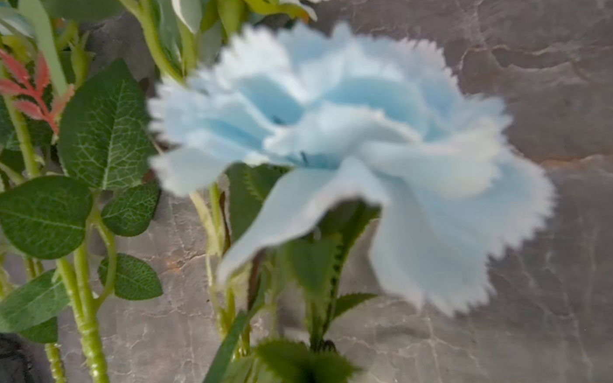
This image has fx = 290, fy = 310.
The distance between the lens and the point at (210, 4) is 10.3 centimetres.
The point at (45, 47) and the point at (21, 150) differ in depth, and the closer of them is the point at (45, 47).
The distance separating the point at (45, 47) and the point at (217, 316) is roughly 11.9 centimetres.
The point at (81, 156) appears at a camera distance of 12.2 centimetres.
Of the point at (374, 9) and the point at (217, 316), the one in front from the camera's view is the point at (374, 9).
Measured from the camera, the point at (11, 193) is 10.2 centimetres away.
